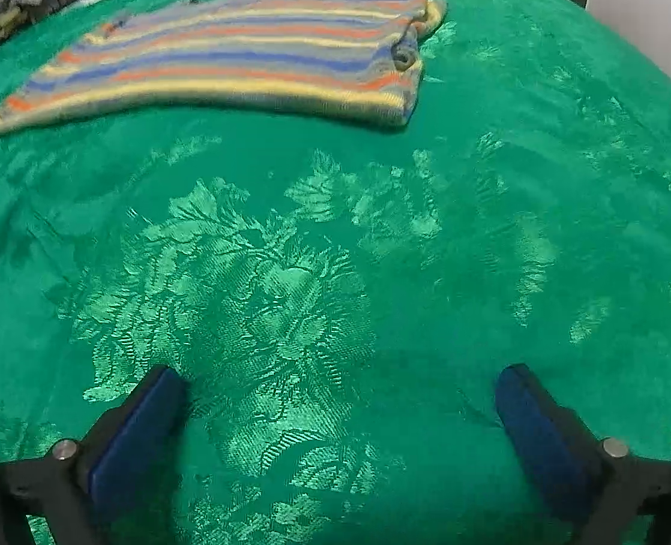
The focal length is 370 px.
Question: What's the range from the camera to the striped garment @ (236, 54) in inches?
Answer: 8.5 in

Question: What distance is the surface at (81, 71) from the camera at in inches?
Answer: 9.8 in

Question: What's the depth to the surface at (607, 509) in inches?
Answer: 1.7 in

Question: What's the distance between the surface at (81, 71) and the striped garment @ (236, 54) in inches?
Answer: 7.0 in

